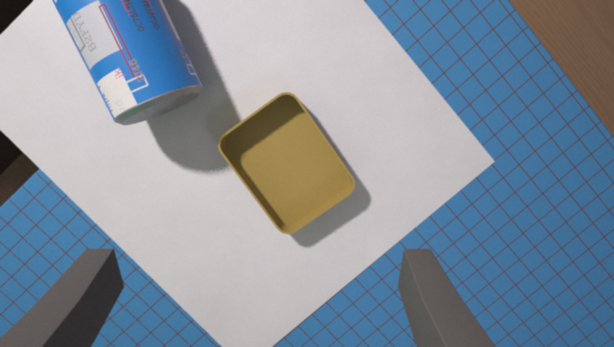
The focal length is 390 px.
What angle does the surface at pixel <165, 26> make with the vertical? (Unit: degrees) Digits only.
19
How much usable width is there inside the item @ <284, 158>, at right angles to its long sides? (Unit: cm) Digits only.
8
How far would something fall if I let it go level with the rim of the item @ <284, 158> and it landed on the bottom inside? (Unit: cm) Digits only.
2
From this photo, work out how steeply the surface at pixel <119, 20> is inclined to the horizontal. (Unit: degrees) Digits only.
18
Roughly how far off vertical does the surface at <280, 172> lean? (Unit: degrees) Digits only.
90
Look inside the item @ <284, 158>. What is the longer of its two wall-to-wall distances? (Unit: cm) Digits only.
10
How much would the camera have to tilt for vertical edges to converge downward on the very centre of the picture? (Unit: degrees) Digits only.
9
